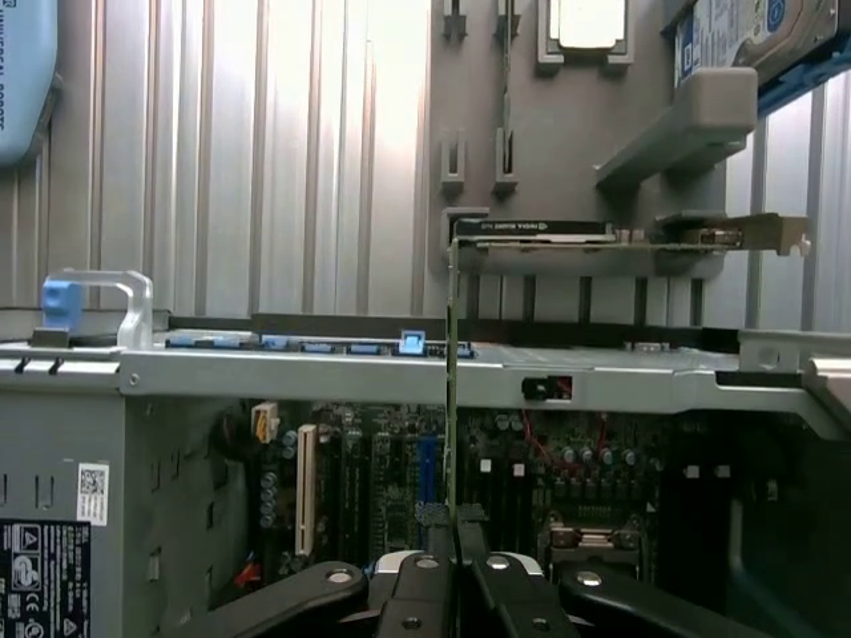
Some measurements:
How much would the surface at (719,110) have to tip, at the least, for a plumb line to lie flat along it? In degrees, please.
88 degrees
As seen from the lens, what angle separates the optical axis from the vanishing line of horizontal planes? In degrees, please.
89 degrees
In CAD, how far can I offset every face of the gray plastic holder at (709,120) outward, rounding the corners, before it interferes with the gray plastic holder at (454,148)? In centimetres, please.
9.0 centimetres
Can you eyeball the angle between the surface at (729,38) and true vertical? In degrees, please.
1 degree
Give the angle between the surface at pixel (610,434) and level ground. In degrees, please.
3 degrees
